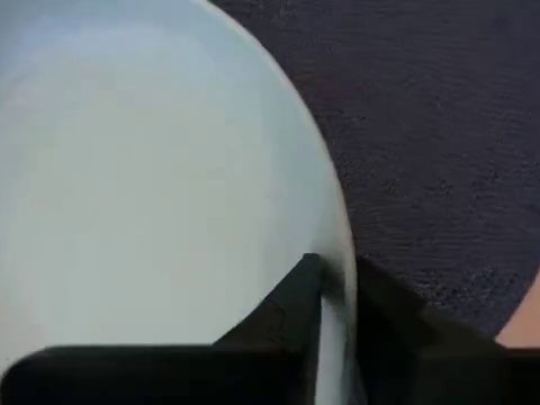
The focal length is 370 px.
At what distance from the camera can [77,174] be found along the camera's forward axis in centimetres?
15.1

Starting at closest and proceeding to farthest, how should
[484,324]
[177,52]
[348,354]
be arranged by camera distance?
[348,354]
[177,52]
[484,324]

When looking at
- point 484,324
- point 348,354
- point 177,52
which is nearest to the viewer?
point 348,354

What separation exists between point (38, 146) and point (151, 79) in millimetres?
55

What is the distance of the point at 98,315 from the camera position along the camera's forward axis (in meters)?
0.146

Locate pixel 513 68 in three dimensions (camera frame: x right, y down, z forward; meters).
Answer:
(0.136, -0.075, 0.192)

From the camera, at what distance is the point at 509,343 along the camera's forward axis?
0.170m

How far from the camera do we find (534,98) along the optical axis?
190mm

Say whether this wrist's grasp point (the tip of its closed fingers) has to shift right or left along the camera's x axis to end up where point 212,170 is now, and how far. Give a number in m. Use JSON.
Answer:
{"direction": "left", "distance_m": 0.040}

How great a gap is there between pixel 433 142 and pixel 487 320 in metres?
0.094

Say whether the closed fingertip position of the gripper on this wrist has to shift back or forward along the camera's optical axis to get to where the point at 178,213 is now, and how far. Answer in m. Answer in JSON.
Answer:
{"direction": "forward", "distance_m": 0.034}

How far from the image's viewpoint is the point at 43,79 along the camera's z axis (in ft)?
0.496

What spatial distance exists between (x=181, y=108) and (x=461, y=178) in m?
0.141

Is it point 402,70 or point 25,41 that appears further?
point 402,70

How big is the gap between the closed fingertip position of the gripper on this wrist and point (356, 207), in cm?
7.6

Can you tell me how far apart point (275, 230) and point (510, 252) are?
134 mm

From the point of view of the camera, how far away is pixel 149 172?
145 millimetres

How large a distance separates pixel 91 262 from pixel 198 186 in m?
0.053

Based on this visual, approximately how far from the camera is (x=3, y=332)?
156 mm

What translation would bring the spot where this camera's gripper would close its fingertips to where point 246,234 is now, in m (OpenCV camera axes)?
(-0.027, -0.009, 0.023)

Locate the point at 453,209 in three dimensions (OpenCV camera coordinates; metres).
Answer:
(0.094, 0.004, 0.179)

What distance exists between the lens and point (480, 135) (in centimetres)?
18.5

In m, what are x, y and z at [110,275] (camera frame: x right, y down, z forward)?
(-0.062, 0.028, 0.146)

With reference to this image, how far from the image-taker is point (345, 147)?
0.182 metres

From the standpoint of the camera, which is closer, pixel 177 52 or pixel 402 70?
pixel 177 52

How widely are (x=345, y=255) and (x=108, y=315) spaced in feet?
0.332
